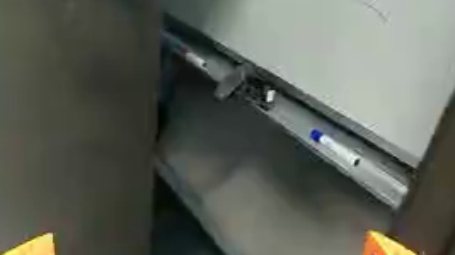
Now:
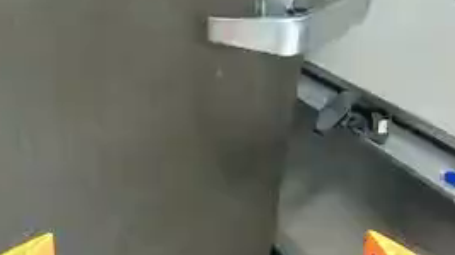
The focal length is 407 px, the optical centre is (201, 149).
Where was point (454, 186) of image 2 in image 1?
[317, 142]
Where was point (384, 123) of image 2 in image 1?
[271, 92]
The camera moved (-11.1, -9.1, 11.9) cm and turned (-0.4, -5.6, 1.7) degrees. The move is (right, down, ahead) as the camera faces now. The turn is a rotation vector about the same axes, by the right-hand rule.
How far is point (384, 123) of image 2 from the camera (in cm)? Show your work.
Same point in image 1: (271, 92)
Lens distortion: small
Without the rotation = (271, 92) rotated by (0.4, 5.6, -1.7) degrees = (311, 85)
Parallax in x = 311 − 384 = -73 px
Pixels from centre = 311 − 201 = 110 px
Depth = (focal length × move right − pixels from centre × move ahead) ÷ parallax = (407 × (-11.1) − 110 × 11.9) ÷ (-73) = (-4517.7 − 1309) ÷ (-73) = -5826.7 ÷ (-73) = 79.8 cm
